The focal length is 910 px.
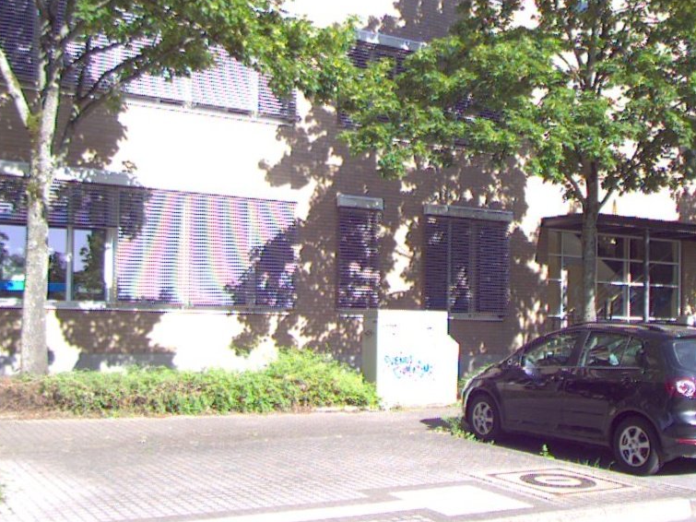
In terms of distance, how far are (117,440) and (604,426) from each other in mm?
5404

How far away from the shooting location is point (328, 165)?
20.7 m

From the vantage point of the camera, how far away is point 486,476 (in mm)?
8241

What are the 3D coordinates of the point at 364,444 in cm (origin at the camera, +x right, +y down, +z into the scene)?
(18, 195, 996)

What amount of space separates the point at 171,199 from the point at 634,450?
11.6 metres

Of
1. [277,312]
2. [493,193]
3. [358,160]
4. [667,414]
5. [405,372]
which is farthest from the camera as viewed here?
[493,193]

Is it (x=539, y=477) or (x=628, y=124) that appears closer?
(x=539, y=477)

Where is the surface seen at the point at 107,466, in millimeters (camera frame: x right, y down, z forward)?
(-2192, 1794, 8172)

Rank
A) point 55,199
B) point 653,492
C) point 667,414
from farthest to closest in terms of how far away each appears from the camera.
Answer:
point 55,199 > point 667,414 > point 653,492

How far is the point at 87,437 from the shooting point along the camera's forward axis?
994cm

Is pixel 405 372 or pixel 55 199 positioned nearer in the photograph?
pixel 405 372

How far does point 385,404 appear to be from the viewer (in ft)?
46.1

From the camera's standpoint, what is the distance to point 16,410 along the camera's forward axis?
11.7 meters

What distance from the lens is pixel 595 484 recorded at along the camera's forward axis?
8.03 meters

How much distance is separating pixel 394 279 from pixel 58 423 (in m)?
11.7

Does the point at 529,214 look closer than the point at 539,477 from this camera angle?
No

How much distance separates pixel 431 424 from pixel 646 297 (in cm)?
1654

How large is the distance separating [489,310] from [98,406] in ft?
41.3

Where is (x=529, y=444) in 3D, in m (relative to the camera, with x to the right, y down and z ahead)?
(2.24, 2.18, 11.08)

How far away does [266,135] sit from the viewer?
1988 cm

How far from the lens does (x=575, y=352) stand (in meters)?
10.7

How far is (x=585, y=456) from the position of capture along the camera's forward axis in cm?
1004

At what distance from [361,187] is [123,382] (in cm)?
952
